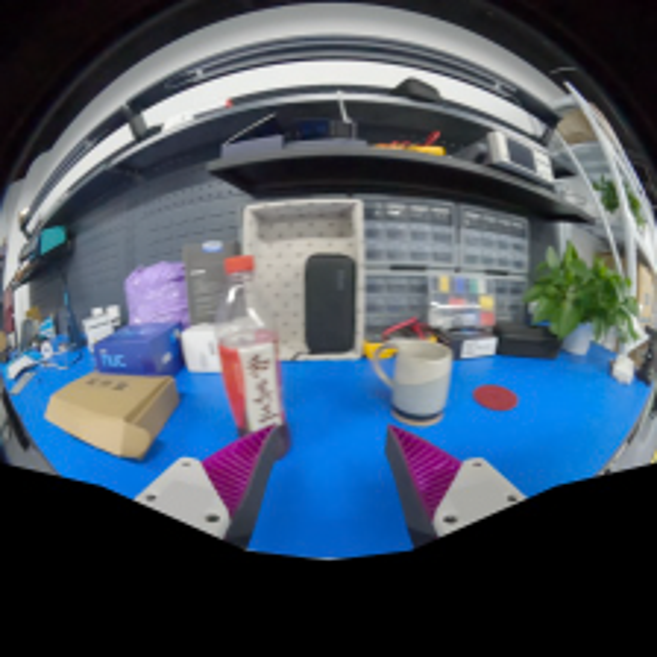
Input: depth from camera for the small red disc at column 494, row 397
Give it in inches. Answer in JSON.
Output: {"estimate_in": 14.4}
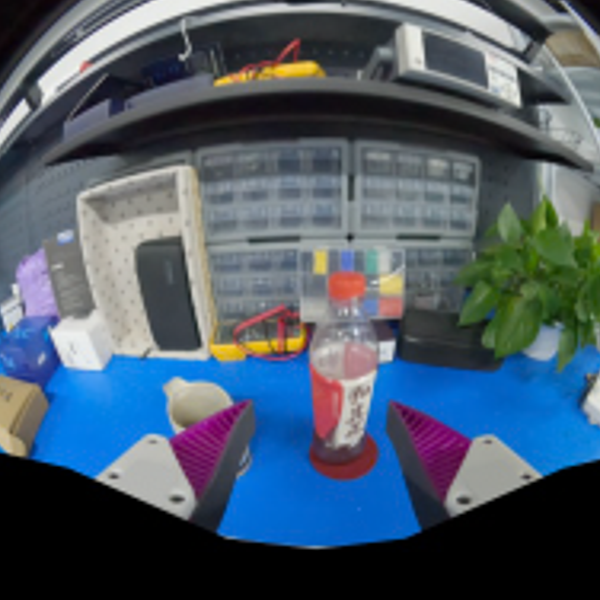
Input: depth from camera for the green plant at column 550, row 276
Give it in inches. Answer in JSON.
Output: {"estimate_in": 12.4}
